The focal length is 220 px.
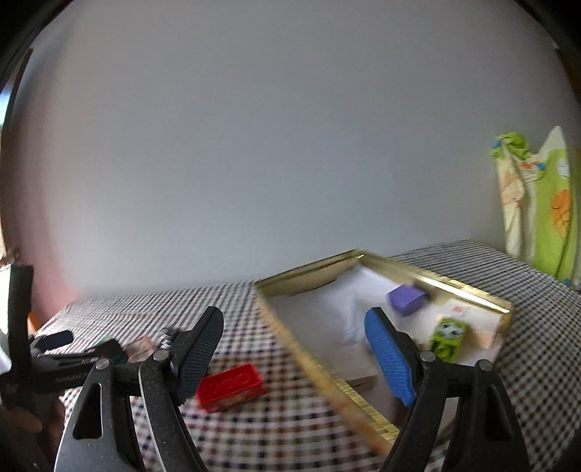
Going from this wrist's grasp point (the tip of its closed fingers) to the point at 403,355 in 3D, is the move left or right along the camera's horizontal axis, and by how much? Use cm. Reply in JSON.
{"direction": "right", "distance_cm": 4.0}

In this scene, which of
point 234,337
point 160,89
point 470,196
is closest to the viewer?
point 234,337

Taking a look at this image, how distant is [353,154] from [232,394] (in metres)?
0.417

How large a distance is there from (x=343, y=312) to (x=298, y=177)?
0.810 ft

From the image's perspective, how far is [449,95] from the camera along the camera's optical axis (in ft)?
1.137

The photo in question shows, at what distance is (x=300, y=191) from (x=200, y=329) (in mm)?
347

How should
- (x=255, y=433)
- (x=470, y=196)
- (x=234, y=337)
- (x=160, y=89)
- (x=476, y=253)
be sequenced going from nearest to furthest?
1. (x=255, y=433)
2. (x=234, y=337)
3. (x=160, y=89)
4. (x=476, y=253)
5. (x=470, y=196)

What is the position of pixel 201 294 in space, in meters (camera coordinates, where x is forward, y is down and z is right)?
(0.405, 0.087, -0.180)

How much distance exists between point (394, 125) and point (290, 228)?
30.6 cm

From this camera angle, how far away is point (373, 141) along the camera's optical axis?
0.380 m

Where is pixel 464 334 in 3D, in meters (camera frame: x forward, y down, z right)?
(0.157, 0.082, 0.167)

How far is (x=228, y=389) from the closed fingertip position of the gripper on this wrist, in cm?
10.8

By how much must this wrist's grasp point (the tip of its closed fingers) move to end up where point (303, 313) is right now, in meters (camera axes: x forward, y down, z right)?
(0.164, 0.050, 0.013)

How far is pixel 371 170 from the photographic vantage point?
1.305 ft

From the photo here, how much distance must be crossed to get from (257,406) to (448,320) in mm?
206

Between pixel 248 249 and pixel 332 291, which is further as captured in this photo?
pixel 248 249

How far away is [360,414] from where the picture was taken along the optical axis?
4.20 inches

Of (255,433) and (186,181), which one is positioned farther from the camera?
(186,181)

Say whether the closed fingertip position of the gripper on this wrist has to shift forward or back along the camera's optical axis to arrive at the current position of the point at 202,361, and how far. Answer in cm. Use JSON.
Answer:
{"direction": "back", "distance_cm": 4.8}

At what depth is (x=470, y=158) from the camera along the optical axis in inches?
15.72

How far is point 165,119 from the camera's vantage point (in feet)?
1.086

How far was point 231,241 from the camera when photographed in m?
0.415

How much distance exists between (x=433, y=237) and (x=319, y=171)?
0.309 m

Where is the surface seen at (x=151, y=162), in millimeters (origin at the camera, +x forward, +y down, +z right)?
(355, -174, -282)

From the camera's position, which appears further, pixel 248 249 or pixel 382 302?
pixel 248 249

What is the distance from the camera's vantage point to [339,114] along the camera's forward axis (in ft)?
1.183

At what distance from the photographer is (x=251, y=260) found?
429mm
